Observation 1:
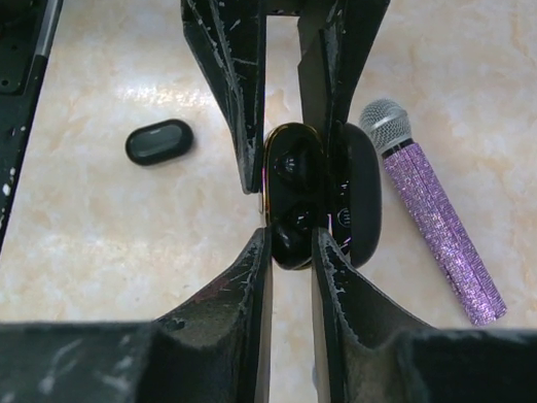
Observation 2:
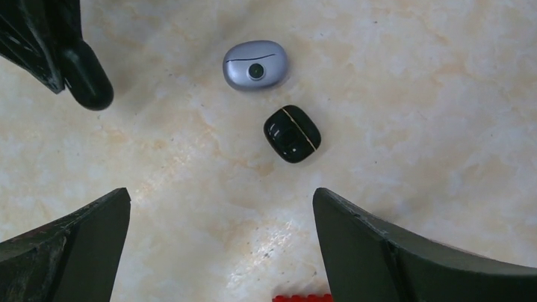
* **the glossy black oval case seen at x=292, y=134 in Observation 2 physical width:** 45mm
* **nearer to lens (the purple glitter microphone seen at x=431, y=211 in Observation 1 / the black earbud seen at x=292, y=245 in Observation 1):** the black earbud
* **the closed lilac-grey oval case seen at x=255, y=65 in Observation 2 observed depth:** 306mm
